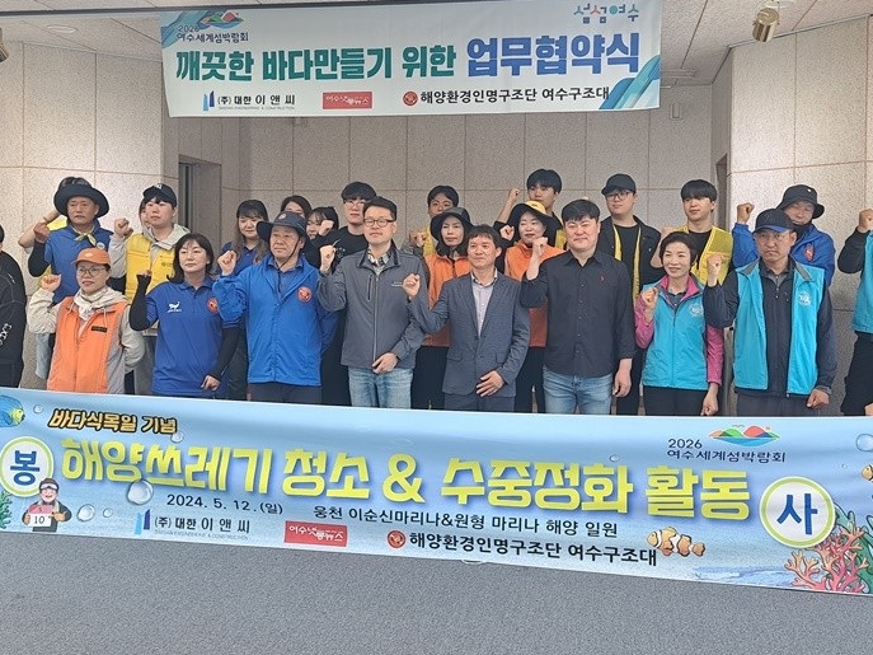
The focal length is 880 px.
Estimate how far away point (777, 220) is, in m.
4.168
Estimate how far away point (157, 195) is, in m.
5.050
